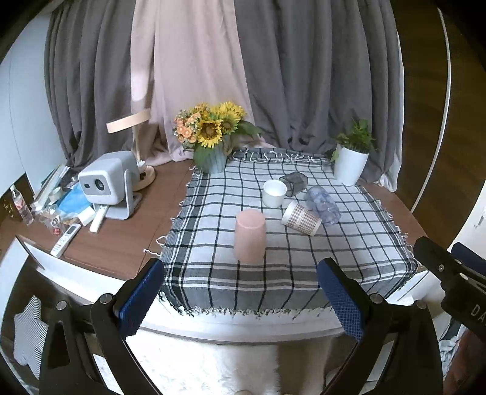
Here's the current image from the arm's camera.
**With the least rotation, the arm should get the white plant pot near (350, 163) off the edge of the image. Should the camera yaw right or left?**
left

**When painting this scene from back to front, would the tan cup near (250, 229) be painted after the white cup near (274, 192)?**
yes

